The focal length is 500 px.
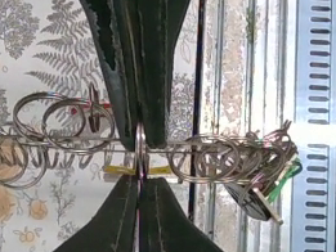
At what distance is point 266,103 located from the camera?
478 mm

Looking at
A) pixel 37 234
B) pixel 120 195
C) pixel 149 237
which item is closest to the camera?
pixel 149 237

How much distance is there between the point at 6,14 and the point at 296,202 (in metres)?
0.331

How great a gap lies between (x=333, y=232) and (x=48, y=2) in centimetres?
34.9

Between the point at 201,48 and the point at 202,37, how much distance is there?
0.010 m

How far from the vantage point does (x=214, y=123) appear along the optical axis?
1.563 ft

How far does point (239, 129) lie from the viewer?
0.475 m

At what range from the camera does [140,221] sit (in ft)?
0.356

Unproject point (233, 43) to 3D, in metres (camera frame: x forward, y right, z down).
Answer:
(0.484, 0.063, -0.080)

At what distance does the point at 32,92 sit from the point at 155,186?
14.76 inches

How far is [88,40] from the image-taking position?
48.4 centimetres

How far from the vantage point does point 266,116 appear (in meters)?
0.476

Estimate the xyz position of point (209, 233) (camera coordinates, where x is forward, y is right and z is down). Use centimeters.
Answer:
(46.5, 3.8, 9.9)

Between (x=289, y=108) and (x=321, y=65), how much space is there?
0.053 m

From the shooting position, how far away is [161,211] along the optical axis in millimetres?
110

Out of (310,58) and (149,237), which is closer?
(149,237)

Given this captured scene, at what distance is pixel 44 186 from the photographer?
18.42 inches

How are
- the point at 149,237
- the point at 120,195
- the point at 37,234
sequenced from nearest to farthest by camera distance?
the point at 149,237 < the point at 120,195 < the point at 37,234

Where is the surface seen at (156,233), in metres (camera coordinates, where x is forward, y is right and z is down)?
(0.097, -0.002, 0.021)

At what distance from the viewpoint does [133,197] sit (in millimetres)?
121

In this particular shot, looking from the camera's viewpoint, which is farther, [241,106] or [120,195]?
[241,106]

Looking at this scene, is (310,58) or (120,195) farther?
(310,58)

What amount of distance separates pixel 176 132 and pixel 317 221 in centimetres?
15.3
